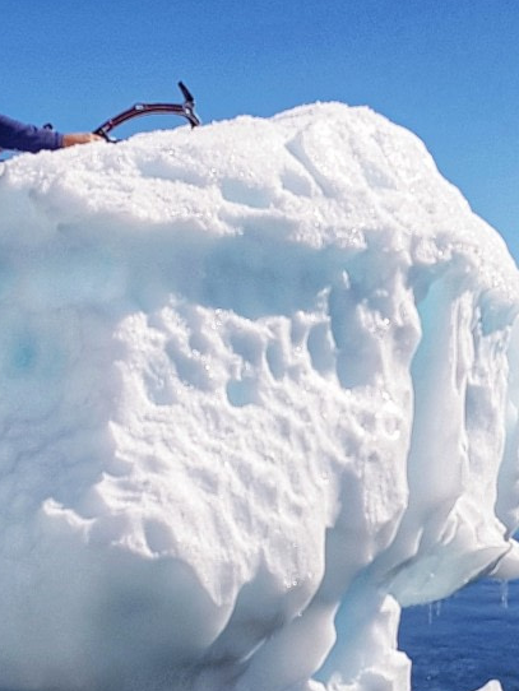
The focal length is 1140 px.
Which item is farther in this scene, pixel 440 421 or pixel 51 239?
pixel 440 421

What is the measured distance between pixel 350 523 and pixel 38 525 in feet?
5.68

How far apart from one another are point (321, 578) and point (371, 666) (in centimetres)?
95

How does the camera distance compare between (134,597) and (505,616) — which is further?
(505,616)

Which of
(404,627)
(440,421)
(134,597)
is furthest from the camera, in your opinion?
(404,627)

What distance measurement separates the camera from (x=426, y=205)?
6677 mm

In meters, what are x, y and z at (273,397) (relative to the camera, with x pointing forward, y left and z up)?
(5.43, -0.07, -0.25)

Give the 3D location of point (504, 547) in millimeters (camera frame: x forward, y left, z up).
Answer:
(7604, -1649, -1362)

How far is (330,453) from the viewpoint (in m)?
5.61

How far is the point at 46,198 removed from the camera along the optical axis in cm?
525

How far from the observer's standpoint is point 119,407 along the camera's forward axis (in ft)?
15.8

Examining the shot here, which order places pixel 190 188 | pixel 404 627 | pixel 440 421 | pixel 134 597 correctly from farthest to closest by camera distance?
1. pixel 404 627
2. pixel 440 421
3. pixel 190 188
4. pixel 134 597

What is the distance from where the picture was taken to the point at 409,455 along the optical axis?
6721 mm

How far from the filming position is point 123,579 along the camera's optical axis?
15.1 feet

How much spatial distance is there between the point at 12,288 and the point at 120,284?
0.56 meters

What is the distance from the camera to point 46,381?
5.10 metres

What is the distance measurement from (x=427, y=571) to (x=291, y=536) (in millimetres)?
2585

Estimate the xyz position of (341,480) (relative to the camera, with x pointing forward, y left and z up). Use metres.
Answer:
(5.67, -0.41, -0.67)

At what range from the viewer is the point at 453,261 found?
6.78 metres

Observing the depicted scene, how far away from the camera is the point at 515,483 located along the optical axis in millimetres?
8397

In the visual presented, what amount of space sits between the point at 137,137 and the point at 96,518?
2340mm

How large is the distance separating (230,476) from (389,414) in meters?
1.31

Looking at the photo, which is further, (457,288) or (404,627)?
(404,627)
